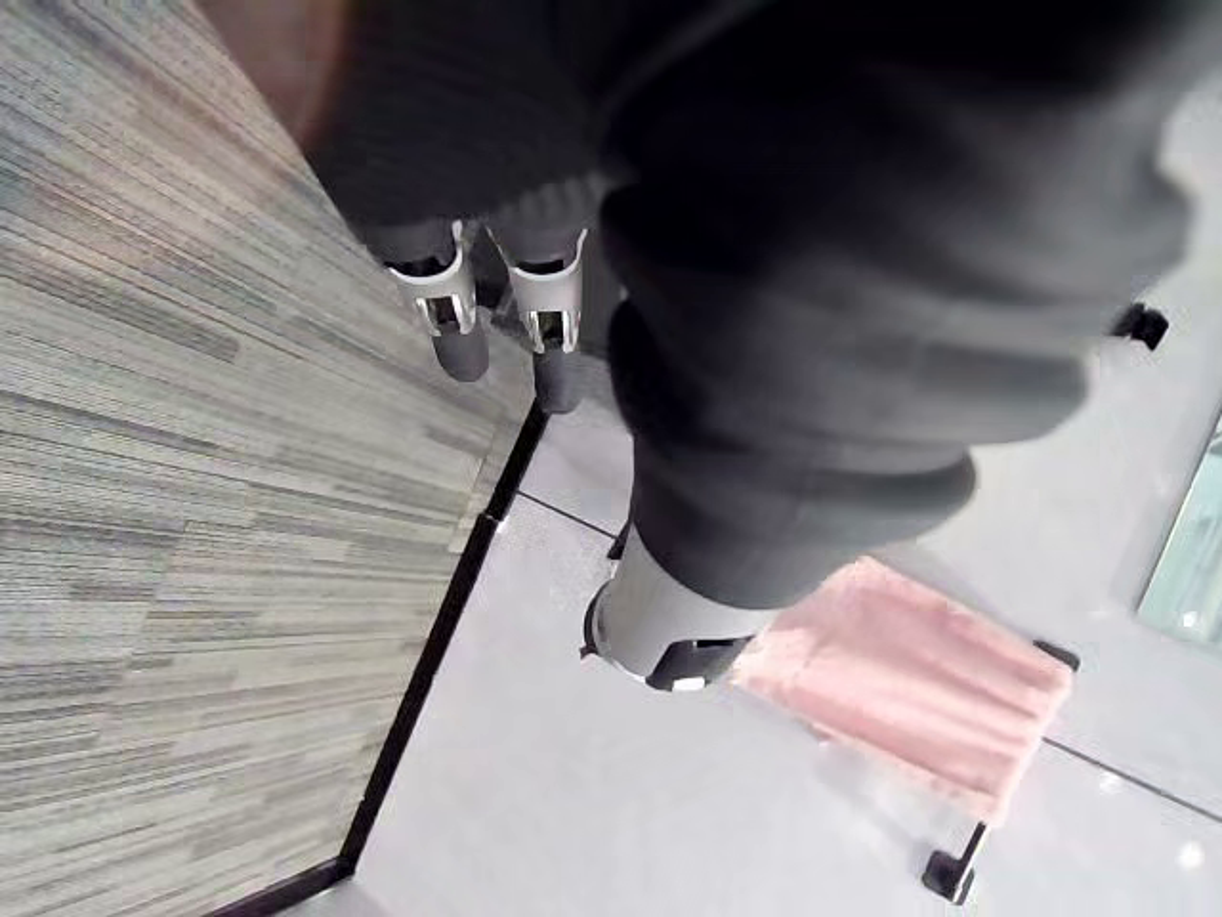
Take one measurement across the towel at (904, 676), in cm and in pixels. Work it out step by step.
Physical size ~ 24.8 cm
Endpoints: (864, 750), (947, 599)
Apparent size = sqrt((947 - 864)**2 + (750 - 599)**2) = 172 px
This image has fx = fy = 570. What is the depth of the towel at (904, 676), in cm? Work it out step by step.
Depth = focal length * physical size / apparent size = 570 * 24.8 / 172 = 82.2 cm
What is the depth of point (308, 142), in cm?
10.7
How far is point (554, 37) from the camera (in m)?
0.083
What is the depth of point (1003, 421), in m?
0.106
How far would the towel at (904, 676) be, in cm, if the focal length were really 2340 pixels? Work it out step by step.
Depth = focal length * physical size / apparent size = 2340 * 24.8 / 172 = 337.4 cm
